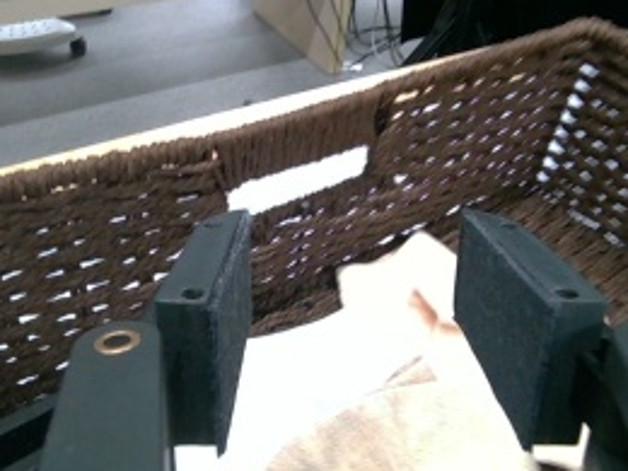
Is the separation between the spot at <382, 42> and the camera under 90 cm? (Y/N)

N.

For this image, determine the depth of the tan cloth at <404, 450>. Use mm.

Approximately 180 mm.

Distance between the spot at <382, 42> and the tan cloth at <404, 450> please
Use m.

Approximately 1.81 m.

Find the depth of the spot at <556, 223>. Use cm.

Approximately 34 cm.

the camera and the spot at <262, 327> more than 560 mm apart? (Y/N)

N.

